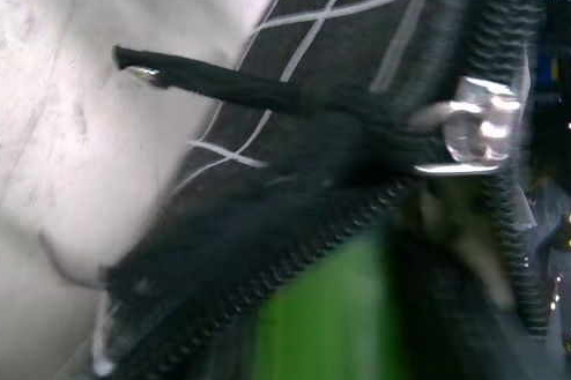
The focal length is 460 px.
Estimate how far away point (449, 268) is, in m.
0.07
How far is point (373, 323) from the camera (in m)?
0.08
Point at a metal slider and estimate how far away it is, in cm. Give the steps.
Position in the image: (480, 123)
Endpoints: (418, 128), (518, 123)
Apparent span = √((518 - 418)² + (128 - 123)²) = 100 px
Physical span ≈ 1.3 cm
Distance from the camera = focal length × physical span / apparent span = 460 × 1.3 / 100 = 6.0 cm
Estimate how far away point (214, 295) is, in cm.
6.1
